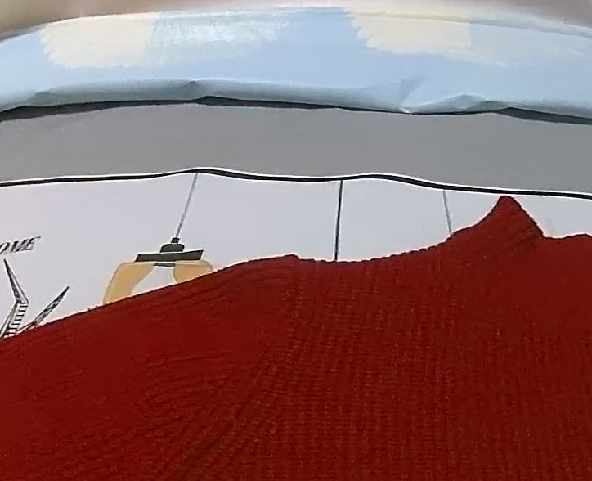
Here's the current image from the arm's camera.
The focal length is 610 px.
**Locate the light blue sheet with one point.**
430,61

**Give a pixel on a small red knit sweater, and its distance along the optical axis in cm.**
430,397, 28cm

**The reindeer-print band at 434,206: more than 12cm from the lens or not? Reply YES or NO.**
Not in view

